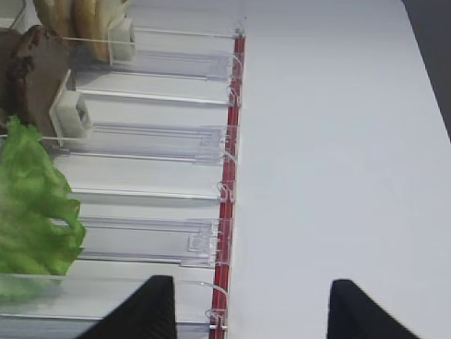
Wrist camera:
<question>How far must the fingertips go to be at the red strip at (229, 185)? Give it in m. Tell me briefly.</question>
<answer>Estimated at 0.254 meters.</answer>
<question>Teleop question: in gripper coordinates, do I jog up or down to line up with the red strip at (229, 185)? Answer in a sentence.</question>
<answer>Go down.</answer>
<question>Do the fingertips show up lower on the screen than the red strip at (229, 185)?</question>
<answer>Yes.</answer>
